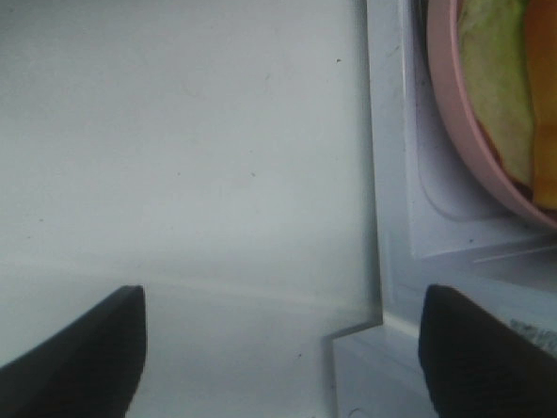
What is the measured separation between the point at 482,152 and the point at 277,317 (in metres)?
0.138

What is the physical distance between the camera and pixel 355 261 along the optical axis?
0.931 ft

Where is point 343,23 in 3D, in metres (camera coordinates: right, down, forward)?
(0.038, -0.109, 0.274)

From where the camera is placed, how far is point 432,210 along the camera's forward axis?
0.242 m

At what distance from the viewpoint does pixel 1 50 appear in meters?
0.208

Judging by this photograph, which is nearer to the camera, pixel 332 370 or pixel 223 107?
pixel 223 107

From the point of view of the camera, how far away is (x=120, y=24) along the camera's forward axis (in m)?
0.227

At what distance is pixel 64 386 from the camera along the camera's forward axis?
0.078 meters

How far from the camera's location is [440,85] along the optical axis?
0.213 meters

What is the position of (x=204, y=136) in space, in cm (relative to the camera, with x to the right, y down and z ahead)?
(-3.8, -3.8, 24.5)

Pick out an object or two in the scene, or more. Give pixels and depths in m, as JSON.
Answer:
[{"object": "sandwich", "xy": [513, 83], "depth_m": 0.225}]

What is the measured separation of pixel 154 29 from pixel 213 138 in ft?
0.196

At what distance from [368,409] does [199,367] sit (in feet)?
0.286

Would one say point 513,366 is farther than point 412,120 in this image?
No

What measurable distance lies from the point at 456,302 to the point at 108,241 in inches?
6.76

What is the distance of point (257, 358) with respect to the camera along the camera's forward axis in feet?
0.858

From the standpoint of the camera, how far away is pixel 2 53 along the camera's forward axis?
208mm

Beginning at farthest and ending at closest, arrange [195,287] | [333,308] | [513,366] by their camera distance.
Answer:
1. [333,308]
2. [195,287]
3. [513,366]
